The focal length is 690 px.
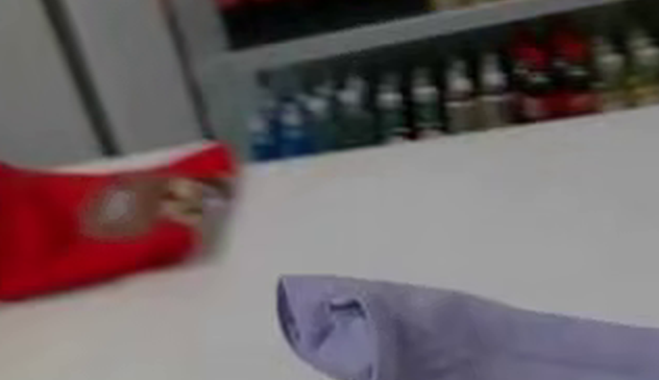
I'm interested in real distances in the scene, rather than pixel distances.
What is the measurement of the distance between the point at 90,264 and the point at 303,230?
0.165 m

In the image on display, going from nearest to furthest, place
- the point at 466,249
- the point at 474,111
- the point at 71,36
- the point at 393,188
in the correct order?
the point at 466,249
the point at 393,188
the point at 474,111
the point at 71,36

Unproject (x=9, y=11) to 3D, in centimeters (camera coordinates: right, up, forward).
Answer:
(-95.1, 52.6, 208.4)

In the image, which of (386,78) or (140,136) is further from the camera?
(140,136)

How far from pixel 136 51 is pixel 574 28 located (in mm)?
1305

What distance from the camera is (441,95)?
146.9cm

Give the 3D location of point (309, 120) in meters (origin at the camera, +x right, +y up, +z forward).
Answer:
(-0.041, 0.145, 1.464)

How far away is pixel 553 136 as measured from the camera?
57.4 cm

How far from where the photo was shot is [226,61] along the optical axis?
1.430 metres

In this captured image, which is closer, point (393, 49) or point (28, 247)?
point (28, 247)

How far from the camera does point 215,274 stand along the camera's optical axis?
0.512m

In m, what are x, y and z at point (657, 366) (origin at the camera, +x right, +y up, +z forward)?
(0.148, -0.079, 0.302)

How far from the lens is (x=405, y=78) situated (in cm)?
153.6

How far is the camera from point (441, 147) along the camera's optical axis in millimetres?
603

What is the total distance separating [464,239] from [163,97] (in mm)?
1863

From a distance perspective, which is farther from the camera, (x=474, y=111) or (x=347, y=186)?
(x=474, y=111)

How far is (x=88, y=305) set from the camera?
512 mm

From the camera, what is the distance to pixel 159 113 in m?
2.226

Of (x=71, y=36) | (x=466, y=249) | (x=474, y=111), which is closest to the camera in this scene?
(x=466, y=249)

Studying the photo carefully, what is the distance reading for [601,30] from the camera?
147.9 centimetres

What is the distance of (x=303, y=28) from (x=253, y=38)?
0.108 meters

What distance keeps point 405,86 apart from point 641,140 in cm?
100.8

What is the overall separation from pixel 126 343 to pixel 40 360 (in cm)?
6.3
